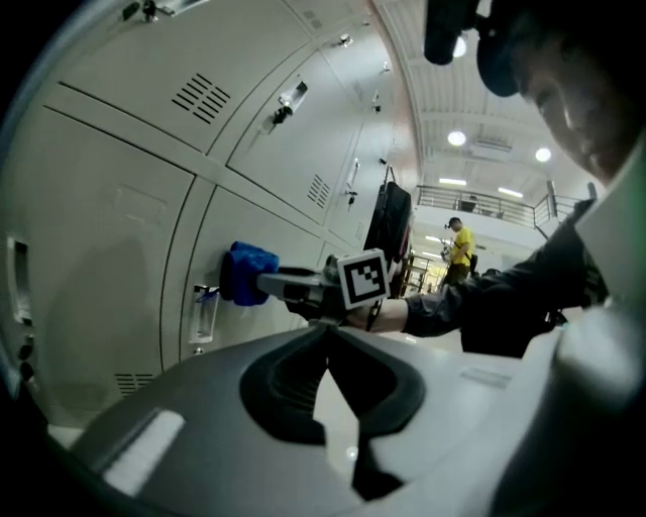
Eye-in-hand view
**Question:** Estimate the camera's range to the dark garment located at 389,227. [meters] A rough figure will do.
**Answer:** 1.25

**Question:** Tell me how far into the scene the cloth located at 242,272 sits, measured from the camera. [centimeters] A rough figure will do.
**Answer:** 19

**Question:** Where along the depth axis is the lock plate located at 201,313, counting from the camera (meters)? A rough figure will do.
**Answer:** 0.20

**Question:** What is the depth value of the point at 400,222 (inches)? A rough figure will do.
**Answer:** 52

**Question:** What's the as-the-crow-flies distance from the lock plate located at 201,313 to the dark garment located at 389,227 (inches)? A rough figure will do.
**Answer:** 53

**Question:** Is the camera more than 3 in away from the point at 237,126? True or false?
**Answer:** true

